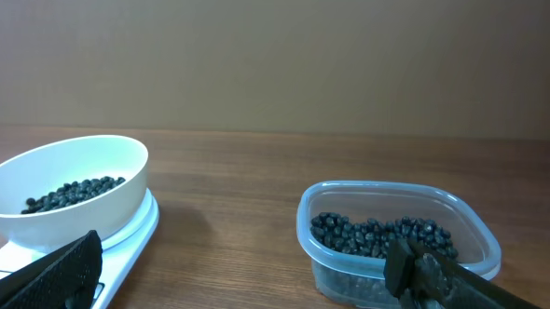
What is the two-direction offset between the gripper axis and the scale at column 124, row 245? left 13.6cm, down 16.7cm
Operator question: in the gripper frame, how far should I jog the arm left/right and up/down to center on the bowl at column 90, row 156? left 21.0cm, down 11.3cm
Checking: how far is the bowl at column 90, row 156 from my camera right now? 39.6cm
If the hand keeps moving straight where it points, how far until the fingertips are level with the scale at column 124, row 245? 17.7cm
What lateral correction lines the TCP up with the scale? left 13.6cm
